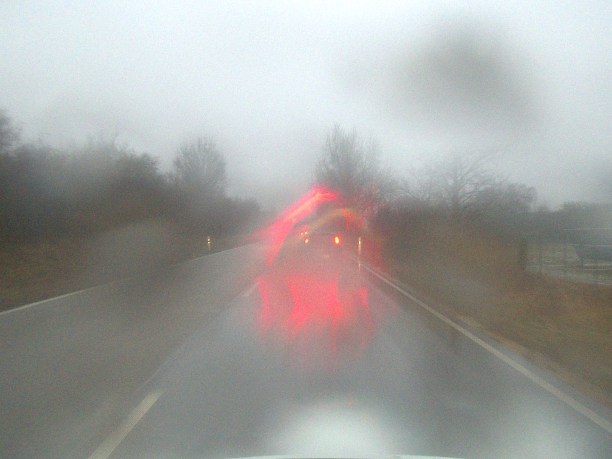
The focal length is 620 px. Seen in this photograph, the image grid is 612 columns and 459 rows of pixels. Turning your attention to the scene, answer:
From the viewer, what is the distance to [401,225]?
36.9m

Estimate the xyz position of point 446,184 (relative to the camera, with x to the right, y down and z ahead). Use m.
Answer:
(6.97, -2.13, 30.39)

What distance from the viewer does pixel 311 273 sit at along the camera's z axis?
74.4ft

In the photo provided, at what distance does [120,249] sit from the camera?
29695mm

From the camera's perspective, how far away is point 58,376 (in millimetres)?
6456

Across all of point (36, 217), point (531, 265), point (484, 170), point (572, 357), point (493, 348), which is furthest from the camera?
point (484, 170)

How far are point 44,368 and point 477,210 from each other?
74.2ft

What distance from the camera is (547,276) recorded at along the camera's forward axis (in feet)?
72.6

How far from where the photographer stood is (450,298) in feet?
45.0

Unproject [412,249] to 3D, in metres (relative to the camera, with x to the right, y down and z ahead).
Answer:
(5.88, 1.08, 33.85)

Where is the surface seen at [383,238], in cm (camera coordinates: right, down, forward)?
(597, 62, 4711)

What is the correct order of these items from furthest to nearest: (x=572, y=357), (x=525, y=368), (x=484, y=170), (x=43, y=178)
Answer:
(x=484, y=170) > (x=43, y=178) > (x=572, y=357) > (x=525, y=368)

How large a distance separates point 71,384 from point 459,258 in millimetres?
22507

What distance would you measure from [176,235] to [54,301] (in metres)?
32.2

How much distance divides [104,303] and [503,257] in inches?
579

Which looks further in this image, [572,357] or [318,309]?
[318,309]

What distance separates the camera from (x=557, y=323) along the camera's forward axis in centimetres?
1106

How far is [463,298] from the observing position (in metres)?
13.9

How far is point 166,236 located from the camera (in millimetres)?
41127

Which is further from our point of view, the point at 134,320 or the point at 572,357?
the point at 134,320

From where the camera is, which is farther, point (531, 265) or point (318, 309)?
point (318, 309)

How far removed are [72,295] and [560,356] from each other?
410 inches

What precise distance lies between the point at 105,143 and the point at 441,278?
2644cm
